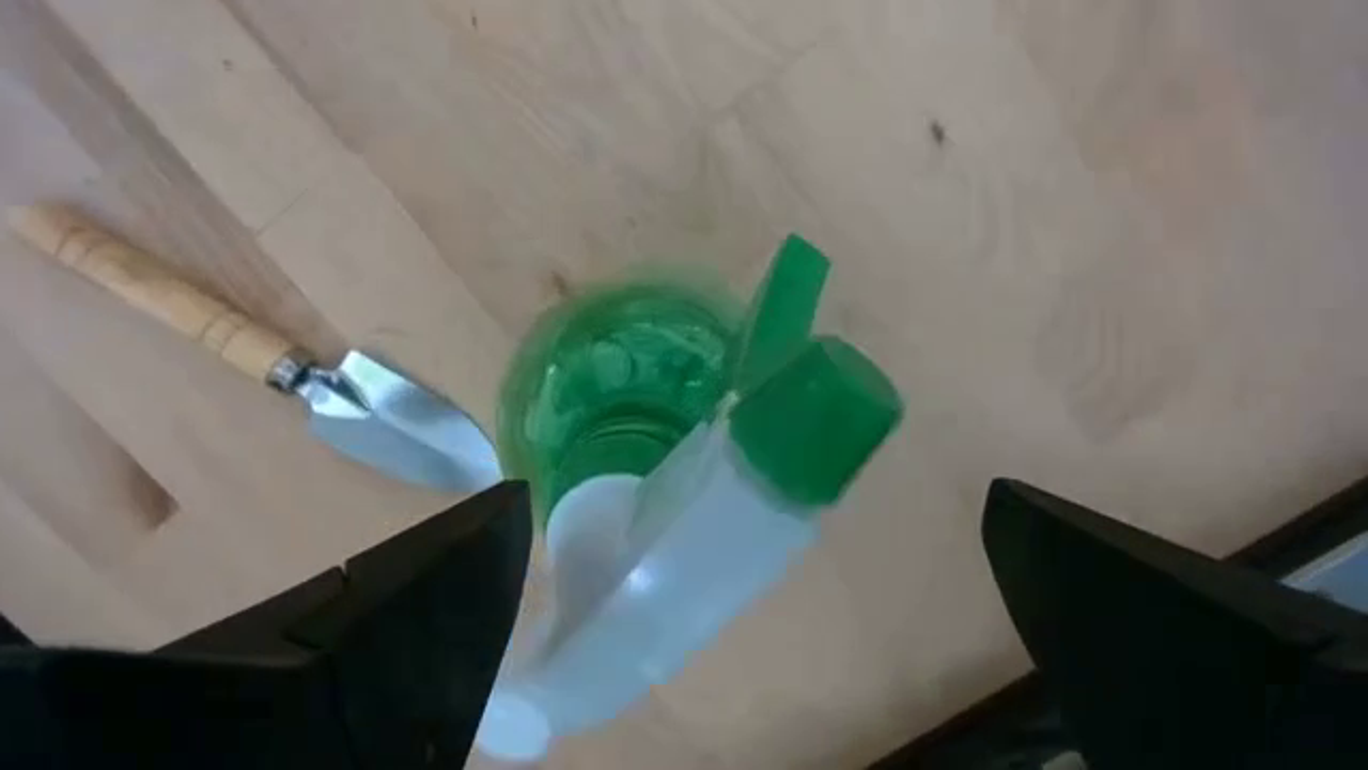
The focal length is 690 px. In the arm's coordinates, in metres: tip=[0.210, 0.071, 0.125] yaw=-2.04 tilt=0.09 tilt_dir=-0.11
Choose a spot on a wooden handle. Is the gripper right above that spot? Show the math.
Wooden handle: pixel (58, 234)
Where the gripper would land: (753, 506)
Error right in the picture ≈ -0.228 m
Error up in the picture ≈ 0.036 m
Picture right, in the arm's axes = (cos(yaw), sin(yaw)) = (cos(-2.04), sin(-2.04)) = (-0.452, -0.892)
Picture up, in the arm's axes = (-sin(yaw), cos(yaw)) = (0.892, -0.452)
Move = error right × picture right + error up × picture up = -0.228 × (-0.452, -0.892) + 0.036 × (0.892, -0.452) = (0.135, 0.187) m
Goal = tip + move = (0.210, 0.071) + (0.135, 0.187) = (0.345, 0.258) m
Distance to move = √(0.135² + 0.187²) = 0.231 m
Lined up (within 0.02 m)? 0.231 ≥ 0.02, so no
